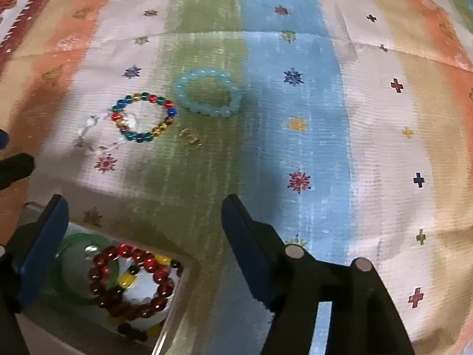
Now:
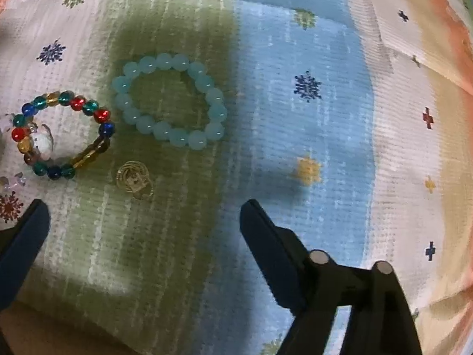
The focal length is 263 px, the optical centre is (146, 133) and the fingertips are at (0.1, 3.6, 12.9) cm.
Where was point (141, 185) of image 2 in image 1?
[194, 139]
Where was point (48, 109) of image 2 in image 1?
[133, 103]
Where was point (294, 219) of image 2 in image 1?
[290, 151]
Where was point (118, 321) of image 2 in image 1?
[181, 232]
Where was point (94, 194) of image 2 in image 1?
[165, 149]
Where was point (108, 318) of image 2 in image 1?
[174, 230]
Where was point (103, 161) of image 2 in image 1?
[170, 130]
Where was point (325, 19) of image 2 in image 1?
[304, 33]
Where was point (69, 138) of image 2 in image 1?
[148, 119]
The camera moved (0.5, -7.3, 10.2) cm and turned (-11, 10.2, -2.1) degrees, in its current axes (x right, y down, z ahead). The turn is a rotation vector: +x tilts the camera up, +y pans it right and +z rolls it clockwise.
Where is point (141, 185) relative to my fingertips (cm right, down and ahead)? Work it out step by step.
Same point in image 1: (194, 139)
Lens distortion: small
Corrected for the turn = (194, 139) rotated by (11, -10.2, 2.1) degrees = (148, 89)
Shift in y = 89 - 185 = -96 px
Pixels from centre = 89 - 133 = -44 px
Depth = (focal length * move down - pixels from centre * move ahead) / shift = (263 * (-7.3) - (-44) * 10.2) / (-96) = (-1919.9 - (-448.8)) / (-96) = -1471.1 / (-96) = 15.3 cm
Right of the camera = (x - centre x) * depth / focal length = (141 - 146) * 15.3 / 263 = -0.3 cm
Down from the camera = (y - centre y) * depth / focal length = (185 - 133) * 15.3 / 263 = 3.0 cm
From the fingertips = (right, down, depth) - fingertips = (-0.3, 3.0, 15.3) - (0.1, 3.6, 12.9) = (-0.4, -0.6, 2.4) cm
Between the fingers? no
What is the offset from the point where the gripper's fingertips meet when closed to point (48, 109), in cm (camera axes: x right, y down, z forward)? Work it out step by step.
Same point in image 1: (133, 103)
Lens distortion: small
Corrected for the turn = (133, 103) rotated by (11, -10.2, 2.1) degrees = (86, 47)
Shift in y = 47 - 109 = -62 px
Pixels from centre = 47 - 133 = -86 px
Depth = (focal length * move down - pixels from centre * move ahead) / shift = (263 * (-7.3) - (-86) * 10.2) / (-62) = (-1919.9 - (-877.2)) / (-62) = -1042.7 / (-62) = 16.8 cm
Right of the camera ~ -6.6 cm
Down from the camera ~ -1.7 cm
From the fingertips = (right, down, depth) - fingertips = (-6.6, -1.7, 16.8) - (0.1, 3.6, 12.9) = (-6.7, -5.3, 3.9) cm
Between the fingers? no
